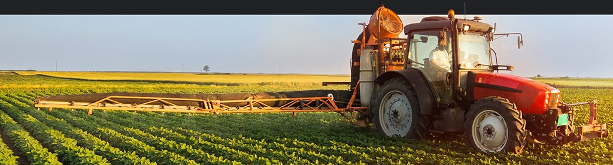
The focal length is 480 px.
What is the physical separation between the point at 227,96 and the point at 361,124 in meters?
2.98

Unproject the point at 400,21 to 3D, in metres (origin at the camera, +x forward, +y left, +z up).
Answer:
(10.62, -2.08, 1.34)

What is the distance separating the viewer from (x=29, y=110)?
1628cm

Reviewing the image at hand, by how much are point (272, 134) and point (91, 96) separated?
3.50 metres

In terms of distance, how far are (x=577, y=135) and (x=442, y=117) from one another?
2.07 m

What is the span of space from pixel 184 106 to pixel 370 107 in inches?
151

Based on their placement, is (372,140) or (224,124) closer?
(372,140)

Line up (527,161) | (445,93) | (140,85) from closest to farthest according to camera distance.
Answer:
1. (527,161)
2. (445,93)
3. (140,85)

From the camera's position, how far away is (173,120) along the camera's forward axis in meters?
13.6

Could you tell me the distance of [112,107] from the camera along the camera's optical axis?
8.34 m

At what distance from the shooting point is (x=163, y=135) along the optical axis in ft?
34.0

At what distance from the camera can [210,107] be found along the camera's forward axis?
9.32 m

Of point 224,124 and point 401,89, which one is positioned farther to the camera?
point 224,124

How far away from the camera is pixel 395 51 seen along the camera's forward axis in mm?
9891

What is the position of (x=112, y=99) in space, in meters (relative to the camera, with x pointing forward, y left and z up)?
(8.58, 3.48, -0.30)

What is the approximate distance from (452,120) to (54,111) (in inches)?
527

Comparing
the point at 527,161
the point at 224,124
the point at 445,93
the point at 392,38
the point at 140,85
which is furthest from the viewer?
the point at 140,85

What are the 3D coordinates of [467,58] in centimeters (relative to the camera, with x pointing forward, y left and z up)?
(832, -280, 42)

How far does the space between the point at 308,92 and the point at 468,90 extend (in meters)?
3.93

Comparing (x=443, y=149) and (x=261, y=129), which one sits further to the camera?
(x=261, y=129)

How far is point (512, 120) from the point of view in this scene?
22.6 ft

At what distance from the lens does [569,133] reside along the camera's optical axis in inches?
291

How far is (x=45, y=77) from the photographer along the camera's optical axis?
53625mm
